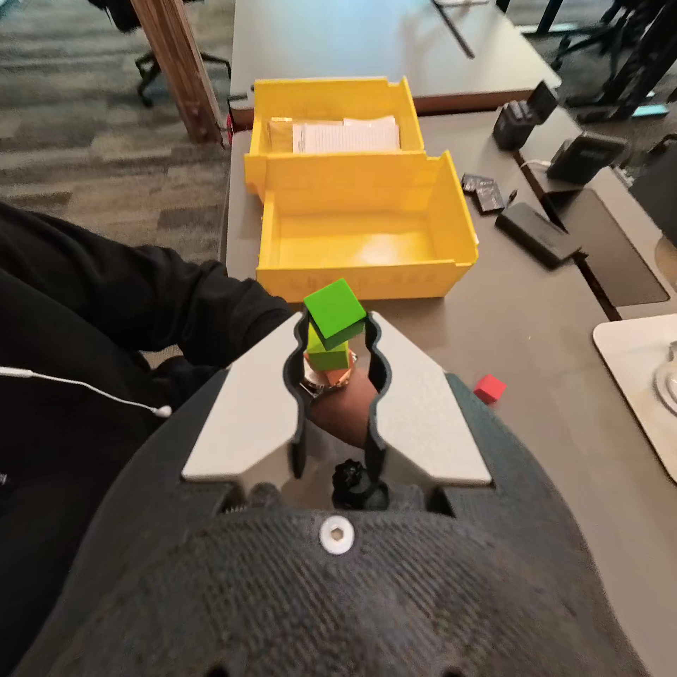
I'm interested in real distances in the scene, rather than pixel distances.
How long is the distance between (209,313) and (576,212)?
651 millimetres

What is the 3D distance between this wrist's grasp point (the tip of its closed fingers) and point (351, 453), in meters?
0.257

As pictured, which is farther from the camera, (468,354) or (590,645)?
(468,354)

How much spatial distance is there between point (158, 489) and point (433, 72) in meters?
0.945

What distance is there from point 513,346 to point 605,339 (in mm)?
133

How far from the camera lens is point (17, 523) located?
0.608ft

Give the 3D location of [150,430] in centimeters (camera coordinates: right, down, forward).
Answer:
(-21.1, 10.3, 31.9)

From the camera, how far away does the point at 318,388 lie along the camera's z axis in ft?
0.728

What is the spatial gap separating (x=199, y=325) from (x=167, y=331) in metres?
0.043

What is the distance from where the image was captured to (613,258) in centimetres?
47.6

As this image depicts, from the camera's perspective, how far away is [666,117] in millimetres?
1826

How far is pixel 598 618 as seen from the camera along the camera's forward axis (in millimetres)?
44

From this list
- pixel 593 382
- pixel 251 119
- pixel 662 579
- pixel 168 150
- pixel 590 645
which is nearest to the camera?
pixel 590 645

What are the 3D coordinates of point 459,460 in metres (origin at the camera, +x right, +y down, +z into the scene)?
(0.028, 0.028, 0.066)

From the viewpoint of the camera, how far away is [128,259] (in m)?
0.314

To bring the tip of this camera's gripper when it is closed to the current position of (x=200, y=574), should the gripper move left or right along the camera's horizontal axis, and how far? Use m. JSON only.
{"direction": "left", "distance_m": 0.022}

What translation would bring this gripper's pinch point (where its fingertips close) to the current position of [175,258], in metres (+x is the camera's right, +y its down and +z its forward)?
(-0.202, -0.084, 0.200)

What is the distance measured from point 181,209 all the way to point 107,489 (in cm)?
161.4

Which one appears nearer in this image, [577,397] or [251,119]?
[577,397]

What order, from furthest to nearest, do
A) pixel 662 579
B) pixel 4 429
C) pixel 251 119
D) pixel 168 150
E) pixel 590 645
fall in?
pixel 168 150 → pixel 251 119 → pixel 662 579 → pixel 4 429 → pixel 590 645

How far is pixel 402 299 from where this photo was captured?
446 mm

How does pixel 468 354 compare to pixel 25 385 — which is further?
pixel 468 354

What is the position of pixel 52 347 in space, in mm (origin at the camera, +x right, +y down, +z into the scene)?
(-240, 7, 238)

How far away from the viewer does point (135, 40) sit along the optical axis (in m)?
2.299

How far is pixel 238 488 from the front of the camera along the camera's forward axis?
0.063m

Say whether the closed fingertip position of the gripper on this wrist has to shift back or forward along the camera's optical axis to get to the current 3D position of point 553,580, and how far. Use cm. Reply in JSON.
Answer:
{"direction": "back", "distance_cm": 10.5}

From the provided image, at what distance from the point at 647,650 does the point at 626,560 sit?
0.235ft
